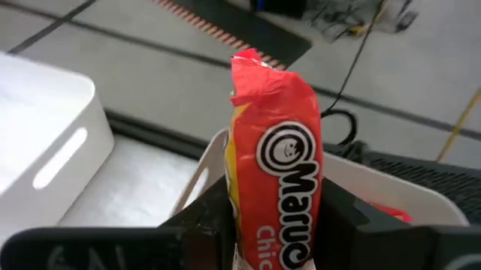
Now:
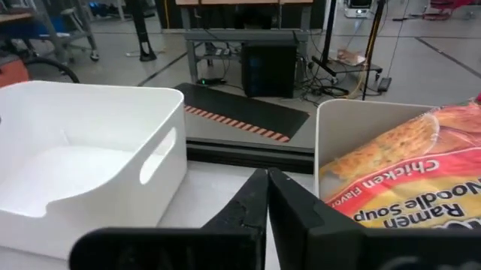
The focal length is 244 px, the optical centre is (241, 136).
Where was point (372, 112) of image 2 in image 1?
hidden
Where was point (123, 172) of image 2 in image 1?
[8, 190]
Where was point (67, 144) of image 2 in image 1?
[0, 98]
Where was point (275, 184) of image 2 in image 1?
on the gripper
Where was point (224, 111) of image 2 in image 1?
[223, 24]
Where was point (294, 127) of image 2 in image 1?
[293, 57]
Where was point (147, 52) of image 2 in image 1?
out of view
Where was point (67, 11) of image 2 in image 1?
out of view
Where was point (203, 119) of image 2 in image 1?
[198, 31]
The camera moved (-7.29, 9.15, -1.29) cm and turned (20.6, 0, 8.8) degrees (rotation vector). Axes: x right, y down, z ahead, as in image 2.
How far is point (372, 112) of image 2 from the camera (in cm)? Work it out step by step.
Match in image 1: hidden, so can't triangulate
Depth ~ 19.6 cm
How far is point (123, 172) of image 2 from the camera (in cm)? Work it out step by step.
Match in image 1: (8, 190)
Lens distortion: small
Without the rotation = (8, 190) rotated by (-20.6, 0, -8.8) degrees = (-18, 341)
Shift in y = 341 - 172 = 169 px
Pixels from centre = 341 - 136 = 205 px
Depth = (focal length * move down - pixels from centre * move ahead) / shift = (244 * 9.15 - 205 * (-1.29)) / 169 = (2232.6 - (-264.45)) / 169 = 2497.05 / 169 = 14.8 cm
